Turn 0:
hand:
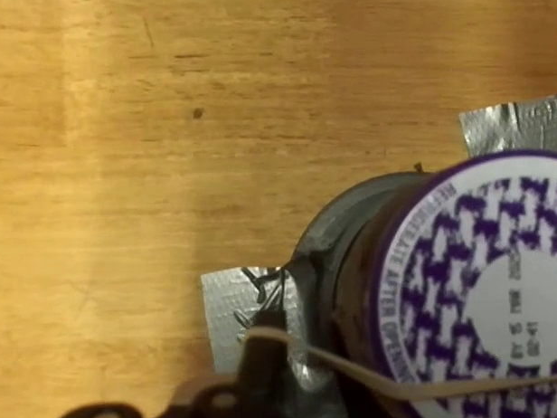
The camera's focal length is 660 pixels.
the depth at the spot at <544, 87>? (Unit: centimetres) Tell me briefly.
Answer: Looks like 27.5 centimetres.
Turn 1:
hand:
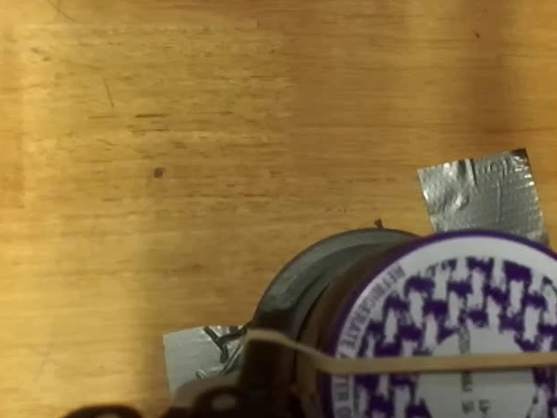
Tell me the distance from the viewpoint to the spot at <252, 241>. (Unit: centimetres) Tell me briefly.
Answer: It's 27.5 centimetres away.
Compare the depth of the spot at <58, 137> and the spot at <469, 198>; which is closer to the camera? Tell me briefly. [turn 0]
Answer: I'd say the spot at <469, 198>.
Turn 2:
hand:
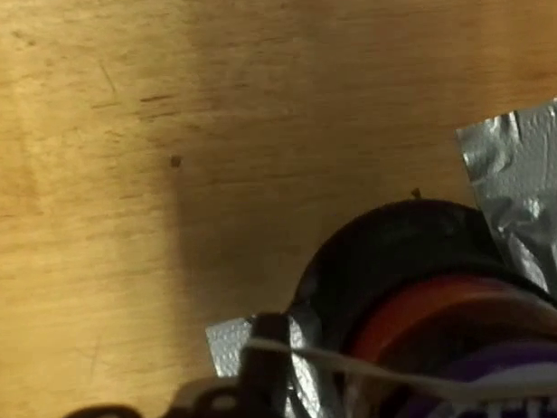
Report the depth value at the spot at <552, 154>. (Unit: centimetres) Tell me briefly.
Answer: Looks like 25.4 centimetres.
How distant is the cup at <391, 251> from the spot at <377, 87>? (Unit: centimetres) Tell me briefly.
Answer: 6.6 centimetres or so.
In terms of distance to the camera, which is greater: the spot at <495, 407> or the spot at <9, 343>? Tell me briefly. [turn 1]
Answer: The more distant is the spot at <9, 343>.
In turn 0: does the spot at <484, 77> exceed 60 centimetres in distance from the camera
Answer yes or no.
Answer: no
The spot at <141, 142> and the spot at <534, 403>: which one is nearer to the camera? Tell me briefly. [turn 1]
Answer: The spot at <534, 403> is closer.
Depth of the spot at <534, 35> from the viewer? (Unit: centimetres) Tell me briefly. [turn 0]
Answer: 27.7 centimetres or so.
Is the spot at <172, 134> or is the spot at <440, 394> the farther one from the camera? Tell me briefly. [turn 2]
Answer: The spot at <172, 134> is the more distant one.
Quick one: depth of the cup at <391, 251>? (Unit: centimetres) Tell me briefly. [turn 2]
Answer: Somewhere near 22.7 centimetres.
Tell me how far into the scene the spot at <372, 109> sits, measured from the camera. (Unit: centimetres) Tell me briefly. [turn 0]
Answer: Roughly 27.6 centimetres from the viewpoint.
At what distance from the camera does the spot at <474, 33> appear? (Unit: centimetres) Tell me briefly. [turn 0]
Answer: Roughly 27.8 centimetres from the viewpoint.
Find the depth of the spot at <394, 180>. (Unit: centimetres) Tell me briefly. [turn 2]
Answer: Looks like 25.7 centimetres.
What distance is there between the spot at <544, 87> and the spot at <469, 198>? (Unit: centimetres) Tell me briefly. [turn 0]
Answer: 16.9 centimetres
